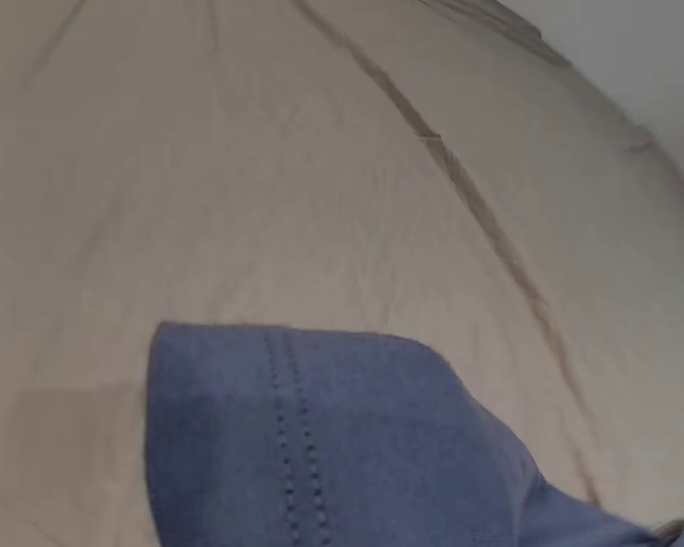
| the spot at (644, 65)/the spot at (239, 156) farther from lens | The spot at (644, 65) |
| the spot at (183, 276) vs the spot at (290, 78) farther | The spot at (290, 78) |
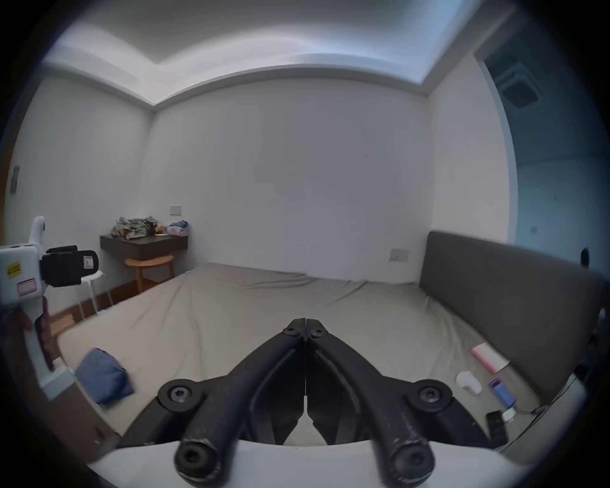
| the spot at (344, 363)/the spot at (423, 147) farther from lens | The spot at (423, 147) |
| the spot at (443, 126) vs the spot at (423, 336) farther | The spot at (443, 126) |
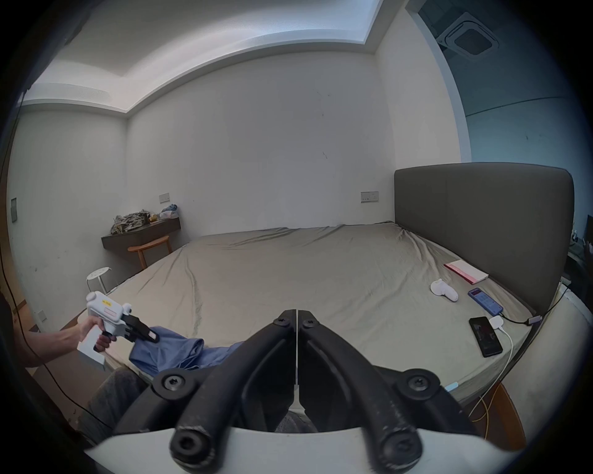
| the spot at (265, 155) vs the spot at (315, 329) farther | The spot at (265, 155) |
